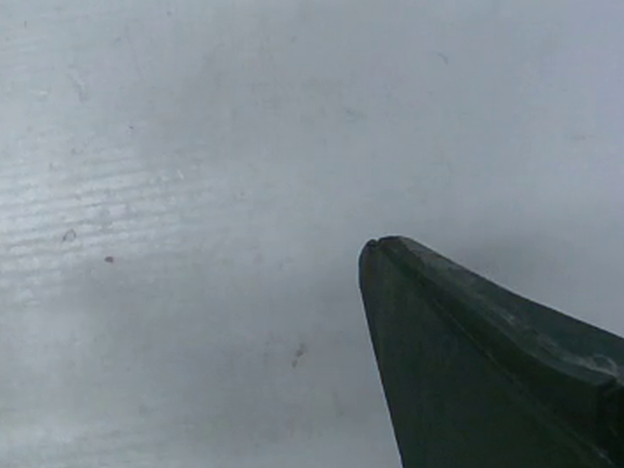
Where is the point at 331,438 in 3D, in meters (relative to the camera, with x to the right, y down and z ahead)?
(0.004, 0.059, 0.233)

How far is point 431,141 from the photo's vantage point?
23.8 centimetres

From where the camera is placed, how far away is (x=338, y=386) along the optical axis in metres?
0.234

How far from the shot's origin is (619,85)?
24.5 cm

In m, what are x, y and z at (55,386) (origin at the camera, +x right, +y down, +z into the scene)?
(-0.077, 0.046, 0.225)

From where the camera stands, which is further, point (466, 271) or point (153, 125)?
point (153, 125)

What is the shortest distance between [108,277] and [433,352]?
0.433ft

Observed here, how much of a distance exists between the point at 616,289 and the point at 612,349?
0.153 meters

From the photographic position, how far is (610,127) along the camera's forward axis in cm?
24.4

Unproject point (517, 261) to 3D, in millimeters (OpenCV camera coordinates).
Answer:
(58, 7, 240)

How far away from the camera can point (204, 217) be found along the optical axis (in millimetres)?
231

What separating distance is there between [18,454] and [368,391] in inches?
4.16

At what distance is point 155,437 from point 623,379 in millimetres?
168

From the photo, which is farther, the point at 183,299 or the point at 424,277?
the point at 183,299

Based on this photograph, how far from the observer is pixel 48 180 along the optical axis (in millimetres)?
226

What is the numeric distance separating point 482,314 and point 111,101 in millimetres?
156

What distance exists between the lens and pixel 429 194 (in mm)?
238

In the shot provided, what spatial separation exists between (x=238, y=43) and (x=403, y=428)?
0.138 meters

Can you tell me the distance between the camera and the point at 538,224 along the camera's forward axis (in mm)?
241

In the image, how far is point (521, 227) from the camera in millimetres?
240

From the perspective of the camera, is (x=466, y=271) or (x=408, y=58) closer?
(x=466, y=271)
